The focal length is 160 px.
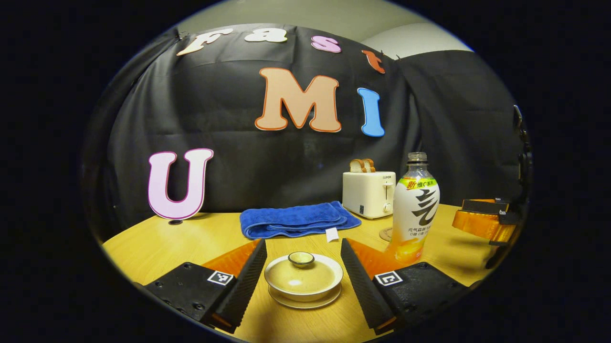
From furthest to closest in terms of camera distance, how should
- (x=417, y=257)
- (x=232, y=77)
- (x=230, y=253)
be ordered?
(x=232, y=77)
(x=417, y=257)
(x=230, y=253)

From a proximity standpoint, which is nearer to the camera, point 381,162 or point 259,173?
point 259,173

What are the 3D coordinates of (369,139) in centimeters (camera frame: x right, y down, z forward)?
(31.4, -18.6, 67.2)

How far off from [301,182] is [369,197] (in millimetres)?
271

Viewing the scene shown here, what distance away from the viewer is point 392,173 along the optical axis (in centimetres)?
43.5

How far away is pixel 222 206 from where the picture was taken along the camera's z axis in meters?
0.51

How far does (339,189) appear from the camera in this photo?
0.63 meters

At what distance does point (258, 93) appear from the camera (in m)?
0.49

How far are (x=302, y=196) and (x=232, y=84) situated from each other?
59.2 cm

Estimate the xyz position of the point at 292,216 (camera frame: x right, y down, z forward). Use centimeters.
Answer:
(-3.4, 14.3, 42.7)

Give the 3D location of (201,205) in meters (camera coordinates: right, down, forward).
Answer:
(-0.349, 0.120, 0.421)

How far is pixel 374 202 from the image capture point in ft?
1.38

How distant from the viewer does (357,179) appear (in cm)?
49.5

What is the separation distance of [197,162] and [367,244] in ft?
1.94

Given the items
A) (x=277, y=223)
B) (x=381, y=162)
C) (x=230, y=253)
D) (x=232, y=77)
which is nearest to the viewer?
(x=230, y=253)

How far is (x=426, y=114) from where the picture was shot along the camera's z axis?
59.9 cm

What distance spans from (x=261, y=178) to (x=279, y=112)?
29.1 centimetres

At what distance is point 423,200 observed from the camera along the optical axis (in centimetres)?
12.9

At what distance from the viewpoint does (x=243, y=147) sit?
1.679 feet

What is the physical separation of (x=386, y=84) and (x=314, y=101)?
63.3 centimetres

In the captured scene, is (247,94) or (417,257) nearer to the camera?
(417,257)

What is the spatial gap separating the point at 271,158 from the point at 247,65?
48.6 cm

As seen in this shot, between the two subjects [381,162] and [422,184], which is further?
[381,162]
